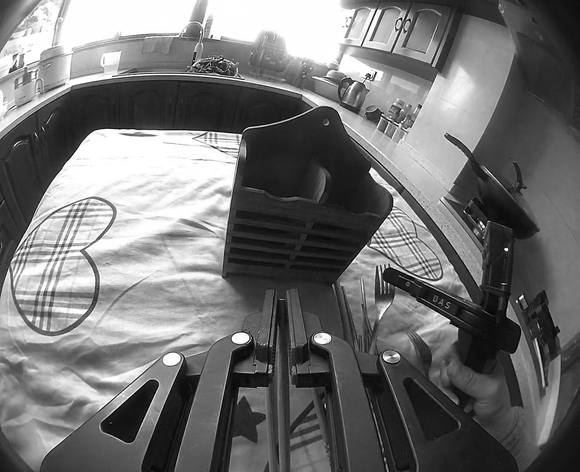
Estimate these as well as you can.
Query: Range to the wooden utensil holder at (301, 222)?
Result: 19.4 cm
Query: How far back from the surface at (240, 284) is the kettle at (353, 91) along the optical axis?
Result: 94.5 cm
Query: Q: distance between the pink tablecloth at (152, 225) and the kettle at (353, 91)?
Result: 148.3 cm
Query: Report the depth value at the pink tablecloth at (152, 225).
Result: 25.0 cm
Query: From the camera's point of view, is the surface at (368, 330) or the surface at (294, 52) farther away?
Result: the surface at (294, 52)
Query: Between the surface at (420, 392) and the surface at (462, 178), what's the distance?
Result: 93.8 cm
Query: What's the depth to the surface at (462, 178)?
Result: 63.5 cm
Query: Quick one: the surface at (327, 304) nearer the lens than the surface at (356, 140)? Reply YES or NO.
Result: YES
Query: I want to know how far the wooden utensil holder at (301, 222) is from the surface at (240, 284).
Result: 10.0 cm
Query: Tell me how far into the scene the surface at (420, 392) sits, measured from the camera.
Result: 4.5 cm
